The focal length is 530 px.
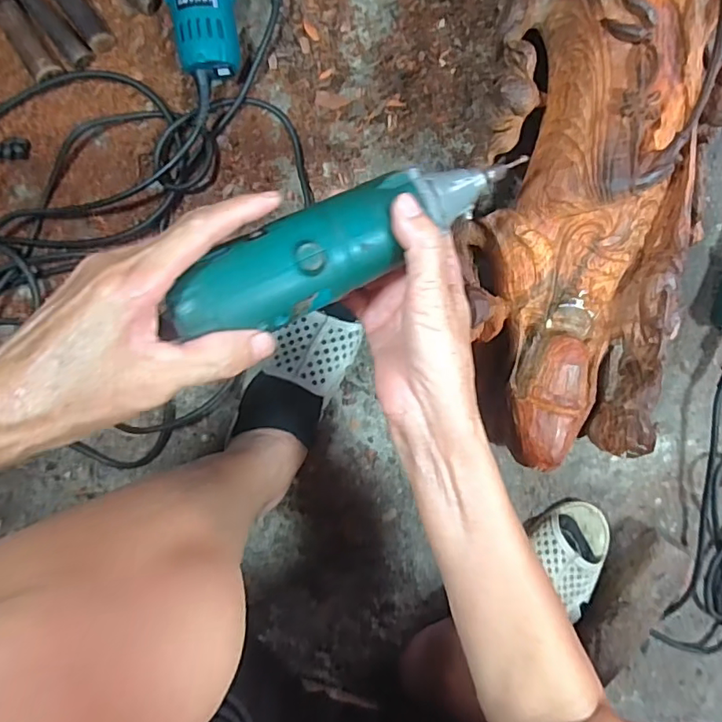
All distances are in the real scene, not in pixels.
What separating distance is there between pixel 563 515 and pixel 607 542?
0.178 feet

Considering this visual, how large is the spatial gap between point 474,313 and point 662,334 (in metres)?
0.134

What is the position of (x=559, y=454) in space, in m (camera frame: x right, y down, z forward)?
(0.144, 0.066, 0.377)

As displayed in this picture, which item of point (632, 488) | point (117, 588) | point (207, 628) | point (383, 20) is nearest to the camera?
point (117, 588)

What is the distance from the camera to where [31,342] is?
240mm

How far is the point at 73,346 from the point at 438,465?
0.190 m

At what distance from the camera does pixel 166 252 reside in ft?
0.799

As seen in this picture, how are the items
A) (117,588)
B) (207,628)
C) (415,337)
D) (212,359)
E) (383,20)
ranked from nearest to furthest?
(117,588) → (207,628) → (212,359) → (415,337) → (383,20)

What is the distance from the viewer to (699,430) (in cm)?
53.5

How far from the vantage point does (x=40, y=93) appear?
19.96 inches

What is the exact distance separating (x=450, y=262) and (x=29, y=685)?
0.247 m

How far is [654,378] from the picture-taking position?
0.401 m

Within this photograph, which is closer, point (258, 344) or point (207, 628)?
point (207, 628)

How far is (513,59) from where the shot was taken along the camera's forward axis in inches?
14.35

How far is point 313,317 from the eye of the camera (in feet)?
1.673

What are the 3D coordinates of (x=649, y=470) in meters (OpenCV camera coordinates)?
(0.313, 0.117, 0.557)

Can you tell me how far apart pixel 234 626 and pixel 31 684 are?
10.7 centimetres

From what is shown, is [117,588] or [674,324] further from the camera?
[674,324]

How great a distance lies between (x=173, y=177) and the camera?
51.4 cm

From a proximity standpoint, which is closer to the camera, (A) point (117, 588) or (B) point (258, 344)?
(A) point (117, 588)

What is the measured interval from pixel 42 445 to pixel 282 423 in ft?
0.891

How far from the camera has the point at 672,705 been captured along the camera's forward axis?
595 millimetres

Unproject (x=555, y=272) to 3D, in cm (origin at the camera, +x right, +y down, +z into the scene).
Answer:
(14.6, -6.7, 37.5)
